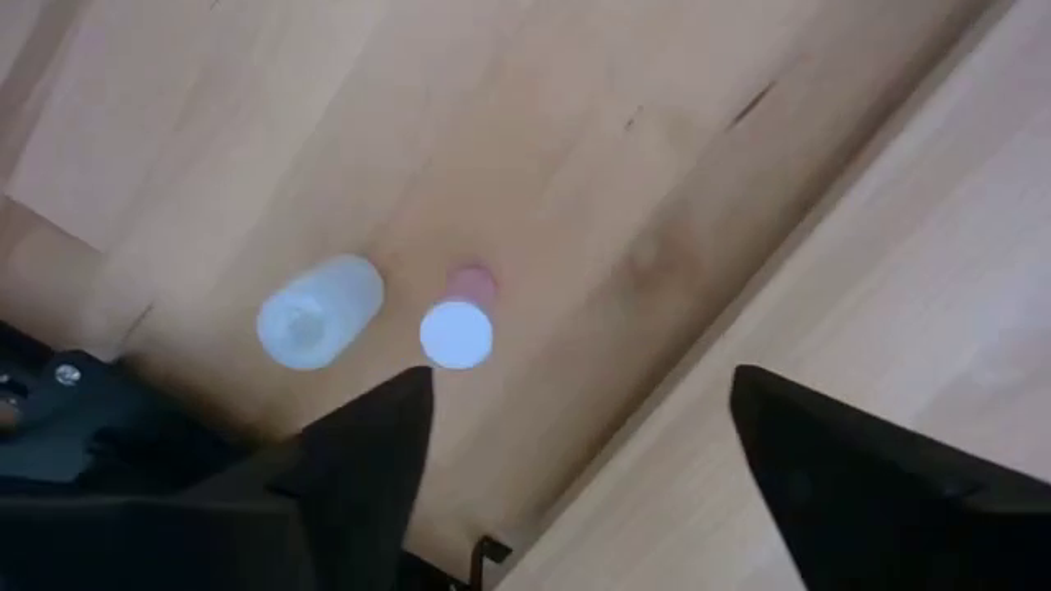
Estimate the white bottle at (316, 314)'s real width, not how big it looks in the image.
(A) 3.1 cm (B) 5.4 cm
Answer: A
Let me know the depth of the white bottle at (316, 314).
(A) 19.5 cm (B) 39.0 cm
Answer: A
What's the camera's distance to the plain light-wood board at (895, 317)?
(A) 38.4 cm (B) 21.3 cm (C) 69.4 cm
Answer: B
